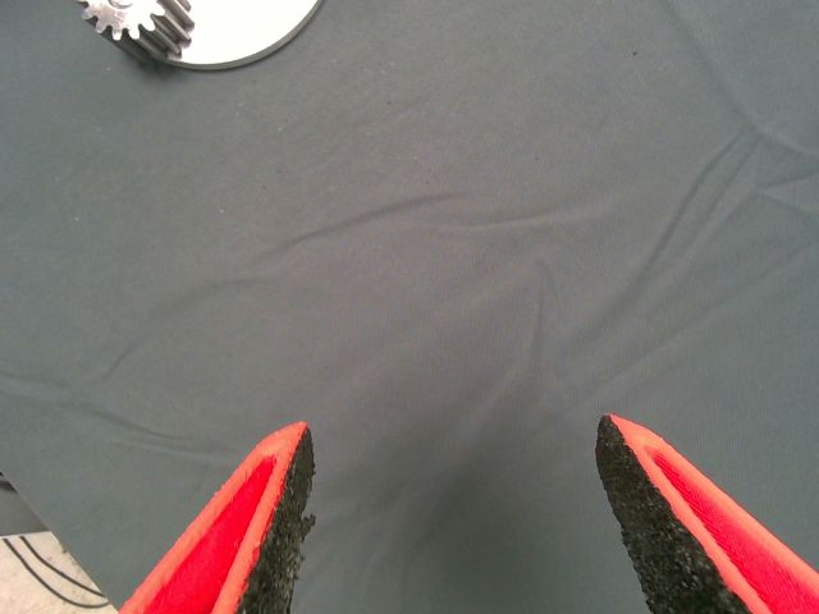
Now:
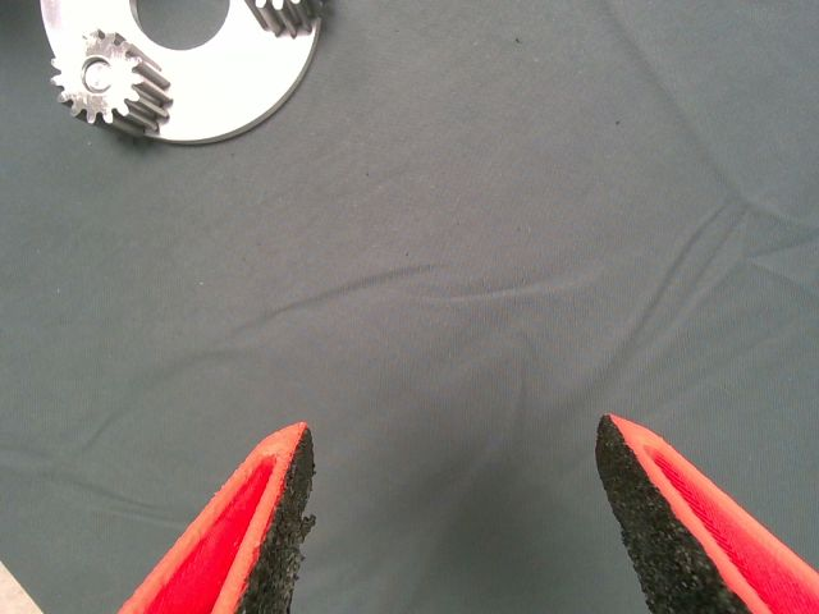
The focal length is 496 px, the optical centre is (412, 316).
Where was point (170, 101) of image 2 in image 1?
[192, 25]
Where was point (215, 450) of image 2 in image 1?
[234, 380]
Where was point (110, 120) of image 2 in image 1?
[136, 36]
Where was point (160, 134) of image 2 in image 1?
[182, 58]
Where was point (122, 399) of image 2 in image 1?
[141, 329]
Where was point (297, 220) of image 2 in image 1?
[318, 148]
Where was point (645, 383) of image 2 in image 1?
[659, 312]
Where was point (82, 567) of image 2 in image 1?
[101, 498]
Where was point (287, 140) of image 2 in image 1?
[309, 67]
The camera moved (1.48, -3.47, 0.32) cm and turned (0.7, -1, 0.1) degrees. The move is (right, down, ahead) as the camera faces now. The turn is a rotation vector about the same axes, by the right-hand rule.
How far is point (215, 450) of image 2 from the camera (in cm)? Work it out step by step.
Same point in image 1: (234, 380)
Lens distortion: small
With the camera's turn undone = (234, 380) rotated by (-0.7, 1, -0.1) degrees = (244, 386)
Parallax in y = 386 - 450 = -64 px
Pixels from centre = 386 - 316 = 70 px
Depth = (focal length * move down - pixels from centre * move ahead) / parallax = (496 * (-3.47) - 70 * 0.32) / (-64) = (-1721.12 - 22.4) / (-64) = -1743.52 / (-64) = 27.2 cm
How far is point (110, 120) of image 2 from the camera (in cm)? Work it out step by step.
Same point in image 1: (136, 36)
Lens distortion: small
With the camera's turn undone = (136, 36) rotated by (-0.7, 1, -0.1) degrees = (149, 47)
Parallax in y = 47 - 120 = -73 px
Pixels from centre = 47 - 316 = -269 px
Depth = (focal length * move down - pixels from centre * move ahead) / parallax = (496 * (-3.47) - (-269) * 0.32) / (-73) = (-1721.12 - (-86.08)) / (-73) = -1635.04 / (-73) = 22.4 cm
